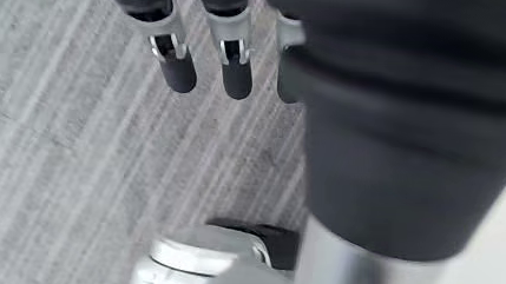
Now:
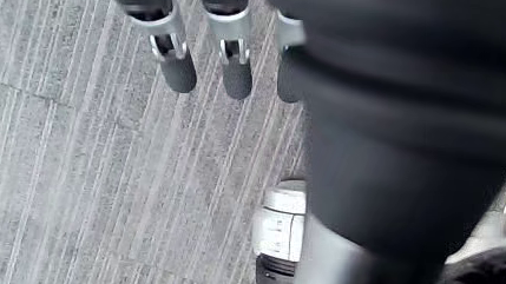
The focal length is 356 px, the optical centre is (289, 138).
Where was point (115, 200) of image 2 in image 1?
[32, 217]
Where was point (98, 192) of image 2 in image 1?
[17, 206]
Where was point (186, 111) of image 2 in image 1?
[125, 137]
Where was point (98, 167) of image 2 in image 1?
[23, 181]
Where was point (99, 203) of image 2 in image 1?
[16, 218]
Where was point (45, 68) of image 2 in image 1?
out of view
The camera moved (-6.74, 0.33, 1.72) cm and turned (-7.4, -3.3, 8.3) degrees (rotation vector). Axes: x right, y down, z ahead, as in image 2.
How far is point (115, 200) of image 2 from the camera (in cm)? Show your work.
Match in image 1: (32, 217)
Lens distortion: small
Corrected for the turn = (32, 217) rotated by (7.4, 3.3, -8.3) degrees = (78, 200)
Shift in x = 78 − 115 = -37 px
Pixels from centre = 78 − 289 = -211 px
Depth = (focal length × move right − pixels from centre × move ahead) / shift = (356 × (-6.74) − (-211) × 1.72) / (-37) = (-2399.44 − (-362.92)) / (-37) = -2036.52 / (-37) = 55.0 cm
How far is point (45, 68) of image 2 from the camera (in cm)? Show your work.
Match in image 1: out of view, so can't triangulate
Depth by eye ≈ 51.9 cm
